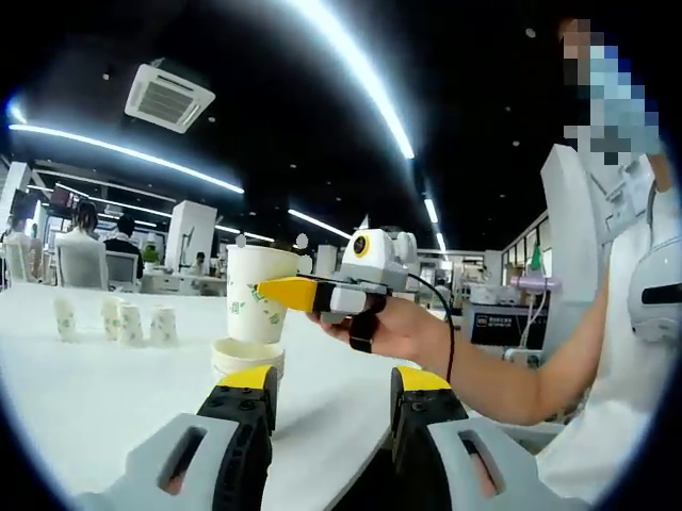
sensor-to-spot at pixel (419, 100) distance: 1.7 m
distant one of the spot at pixel (173, 139), the spot at pixel (189, 225): the spot at pixel (189, 225)
the spot at pixel (330, 438) camera range: 0.2 m
front-most of the spot at pixel (471, 384), the spot at pixel (362, 116): the spot at pixel (471, 384)
